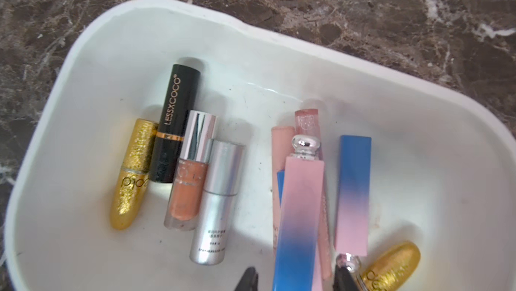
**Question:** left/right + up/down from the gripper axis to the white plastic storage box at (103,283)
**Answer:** left by 11.3 centimetres, then down by 5.8 centimetres

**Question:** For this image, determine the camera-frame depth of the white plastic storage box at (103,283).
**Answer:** approx. 14.6 centimetres

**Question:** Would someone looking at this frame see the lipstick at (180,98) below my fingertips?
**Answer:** no

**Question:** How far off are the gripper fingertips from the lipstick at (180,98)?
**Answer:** approx. 13.1 centimetres

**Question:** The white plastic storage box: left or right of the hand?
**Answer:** left

